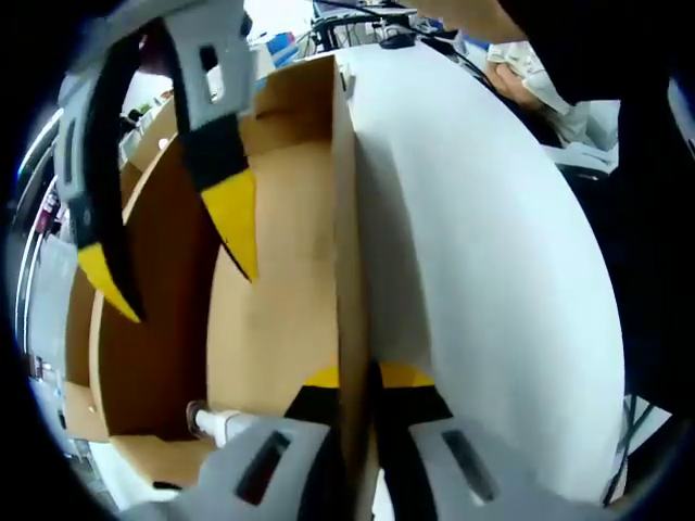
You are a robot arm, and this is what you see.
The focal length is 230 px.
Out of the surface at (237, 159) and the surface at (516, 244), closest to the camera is the surface at (237, 159).
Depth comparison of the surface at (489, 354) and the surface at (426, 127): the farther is the surface at (426, 127).
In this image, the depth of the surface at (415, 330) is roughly 13.1 centimetres.
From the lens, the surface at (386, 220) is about 16.5 centimetres away.
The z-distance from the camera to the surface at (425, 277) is 14.4 centimetres.
